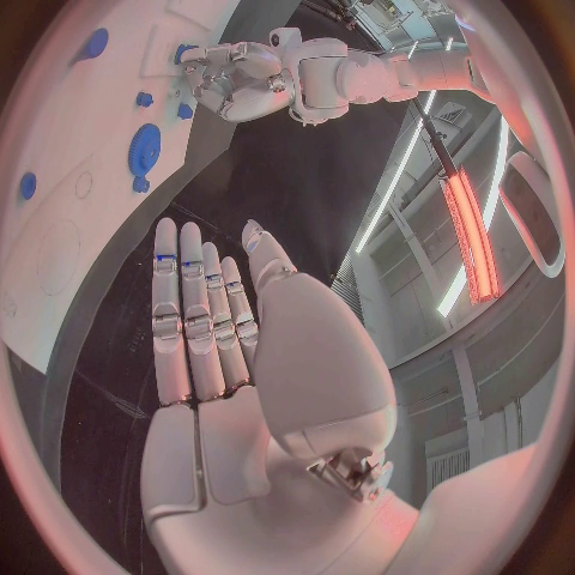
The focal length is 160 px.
Estimate the camera's range to the spot at pixel <151, 362>.
Answer:
Around 536 millimeters.
What distance separates the spot at pixel <151, 358> from the camera?
Answer:
Around 537 millimeters.
Estimate how far from the lens the spot at pixel <156, 152> is.
Answer:
Around 155 millimeters.
From the camera's point of view, which is nearer: the spot at pixel <310, 227> or the spot at pixel <139, 279>?
Answer:
The spot at pixel <139, 279>.
Judging from the image, how far is the spot at pixel <310, 227> from the spot at pixel <328, 264>?
Answer:
Around 288 millimeters.
Tell me the distance from the viewpoint to the spot at pixel <297, 234>.
Answer:
Around 1053 millimeters.
